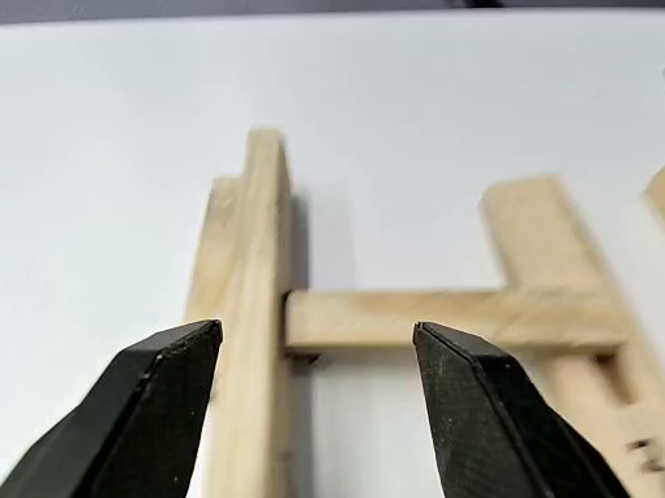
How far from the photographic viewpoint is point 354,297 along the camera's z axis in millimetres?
166

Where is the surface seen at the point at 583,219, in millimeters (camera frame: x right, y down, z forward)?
(137, -15, 223)

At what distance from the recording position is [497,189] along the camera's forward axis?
217 mm

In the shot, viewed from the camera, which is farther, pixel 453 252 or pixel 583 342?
pixel 453 252

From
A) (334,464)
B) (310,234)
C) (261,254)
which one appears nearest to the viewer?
(334,464)

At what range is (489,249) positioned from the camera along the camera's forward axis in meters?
0.211

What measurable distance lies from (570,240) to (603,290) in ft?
0.094

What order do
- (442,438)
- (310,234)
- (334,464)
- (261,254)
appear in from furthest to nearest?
(310,234), (261,254), (334,464), (442,438)

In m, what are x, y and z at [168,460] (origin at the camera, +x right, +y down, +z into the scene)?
(-0.029, 0.038, 0.066)

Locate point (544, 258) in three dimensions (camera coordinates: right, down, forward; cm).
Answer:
(9.6, 0.5, 18.2)

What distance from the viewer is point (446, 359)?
8.0 centimetres

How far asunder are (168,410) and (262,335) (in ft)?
0.261

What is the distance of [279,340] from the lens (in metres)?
0.154

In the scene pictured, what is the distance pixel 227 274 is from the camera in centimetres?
18.9

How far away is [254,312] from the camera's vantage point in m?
0.154

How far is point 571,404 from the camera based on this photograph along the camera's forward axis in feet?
0.465

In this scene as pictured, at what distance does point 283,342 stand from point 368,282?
0.060 metres

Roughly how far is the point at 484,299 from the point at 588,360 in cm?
4.5

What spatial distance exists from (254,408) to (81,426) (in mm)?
80

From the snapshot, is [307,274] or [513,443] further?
[307,274]

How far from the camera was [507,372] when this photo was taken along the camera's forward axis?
0.221 ft

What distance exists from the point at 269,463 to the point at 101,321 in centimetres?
11.9

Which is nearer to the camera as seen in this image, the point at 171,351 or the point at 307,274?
the point at 171,351
